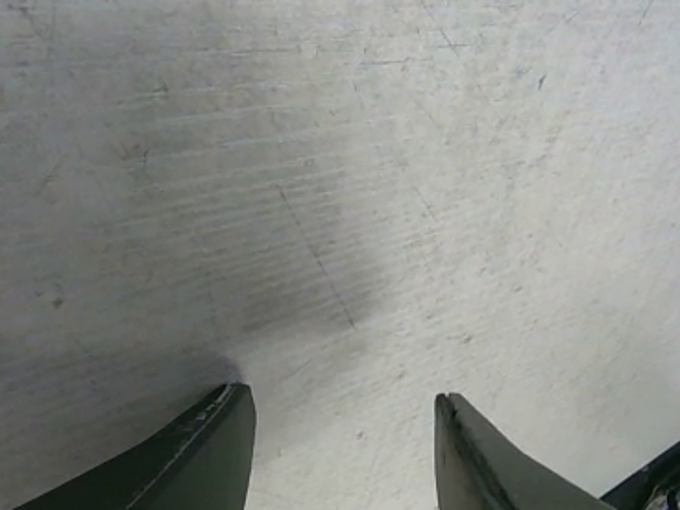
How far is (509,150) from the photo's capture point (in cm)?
16.2

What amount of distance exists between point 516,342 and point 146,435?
0.12 meters

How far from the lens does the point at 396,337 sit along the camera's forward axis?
0.18 metres

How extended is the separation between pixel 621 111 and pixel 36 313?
0.476 feet

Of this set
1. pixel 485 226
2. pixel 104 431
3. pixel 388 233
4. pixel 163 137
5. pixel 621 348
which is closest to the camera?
pixel 163 137

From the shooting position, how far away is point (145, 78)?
10.1 cm

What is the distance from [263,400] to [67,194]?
70 mm

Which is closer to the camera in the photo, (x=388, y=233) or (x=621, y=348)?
(x=388, y=233)

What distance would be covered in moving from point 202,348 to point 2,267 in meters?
0.04

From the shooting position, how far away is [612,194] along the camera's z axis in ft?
0.67

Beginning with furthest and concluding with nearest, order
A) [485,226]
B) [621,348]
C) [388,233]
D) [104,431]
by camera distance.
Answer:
[621,348]
[485,226]
[388,233]
[104,431]

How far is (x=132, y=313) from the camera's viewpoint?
12.1 cm

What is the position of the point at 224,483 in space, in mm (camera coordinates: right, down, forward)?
(-20, 40, 126)

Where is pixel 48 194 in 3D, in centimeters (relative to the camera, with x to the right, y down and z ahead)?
(-4.0, -0.8, 10.1)

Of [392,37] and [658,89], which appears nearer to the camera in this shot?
[392,37]

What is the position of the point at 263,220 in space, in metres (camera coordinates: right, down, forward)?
(-0.013, -0.006, 0.128)

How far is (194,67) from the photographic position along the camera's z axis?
0.343 ft

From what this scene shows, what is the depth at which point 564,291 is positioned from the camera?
0.728 feet

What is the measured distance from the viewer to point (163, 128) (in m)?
0.11

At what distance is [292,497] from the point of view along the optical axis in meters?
0.19

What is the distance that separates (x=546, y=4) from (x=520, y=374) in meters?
0.13

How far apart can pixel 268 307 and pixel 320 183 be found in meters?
0.03

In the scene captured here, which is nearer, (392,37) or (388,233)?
(392,37)
